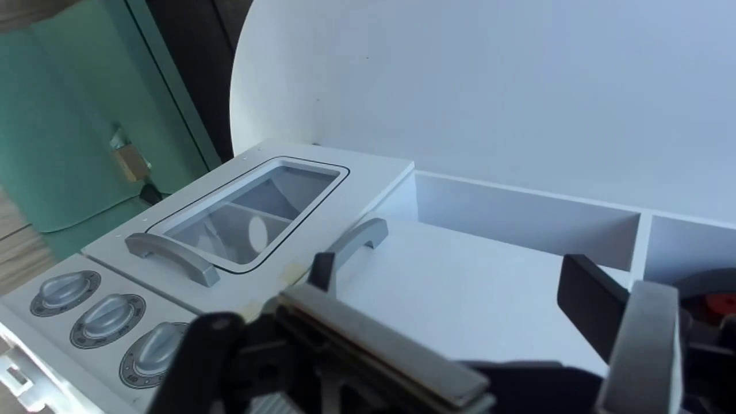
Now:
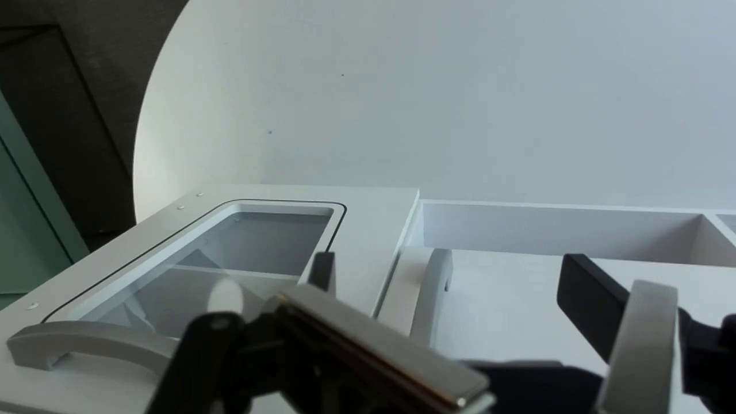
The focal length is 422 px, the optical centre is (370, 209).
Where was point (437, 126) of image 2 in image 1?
[440, 108]
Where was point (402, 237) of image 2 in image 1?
[373, 203]
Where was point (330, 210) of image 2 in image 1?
[338, 173]
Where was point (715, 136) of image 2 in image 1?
[682, 142]
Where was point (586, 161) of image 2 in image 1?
[563, 151]
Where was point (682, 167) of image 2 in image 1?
[651, 167]
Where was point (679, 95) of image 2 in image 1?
[649, 101]
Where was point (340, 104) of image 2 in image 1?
[366, 83]
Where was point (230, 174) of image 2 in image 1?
[292, 130]
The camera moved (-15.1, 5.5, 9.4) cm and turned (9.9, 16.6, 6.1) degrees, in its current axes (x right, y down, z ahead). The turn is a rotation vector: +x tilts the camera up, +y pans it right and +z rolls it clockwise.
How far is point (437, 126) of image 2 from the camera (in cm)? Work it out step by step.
Same point in image 1: (440, 108)
Lens distortion: small
With the camera's turn undone = (440, 108) rotated by (-9.9, -16.6, -6.1) degrees = (310, 183)
Shift in x = 310 − 437 = -127 px
Pixels from centre = 310 − 370 = -60 px
Depth = (focal length × move right − pixels from centre × move ahead) ÷ shift = (422 × (-15.1) − (-60) × 9.4) ÷ (-127) = (-6372.2 − (-564)) ÷ (-127) = -5808.2 ÷ (-127) = 45.7 cm
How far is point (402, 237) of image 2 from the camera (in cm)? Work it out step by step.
Same point in image 1: (373, 203)
Lens distortion: small
With the camera's turn undone = (373, 203) rotated by (-9.9, -16.6, -6.1) degrees = (250, 285)
Shift in x = 250 − 402 = -152 px
Pixels from centre = 250 − 370 = -120 px
Depth = (focal length × move right − pixels from centre × move ahead) ÷ shift = (422 × (-15.1) − (-120) × 9.4) ÷ (-152) = (-6372.2 − (-1128)) ÷ (-152) = -5244.2 ÷ (-152) = 34.5 cm
